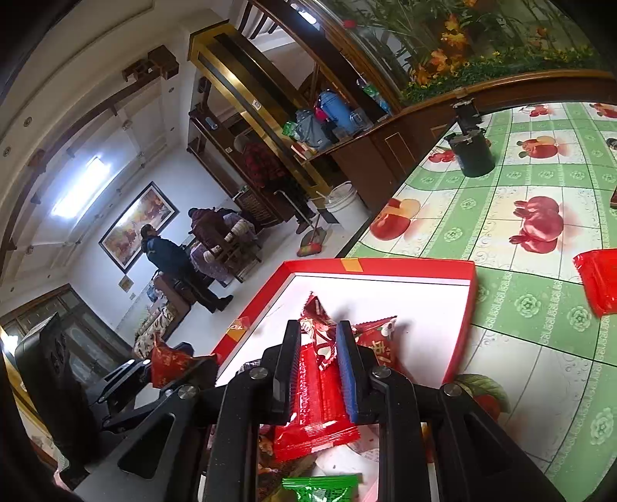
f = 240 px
Looking through the camera, the spot at column 198, row 331 is about 285 centimeters away.
The image puts the spot at column 267, row 369 at a depth of 8 centimeters.
The spot at column 137, row 294 is at a depth of 387 centimeters.
Along the camera's viewing axis, the spot at column 442, row 231 is 24 centimeters out.
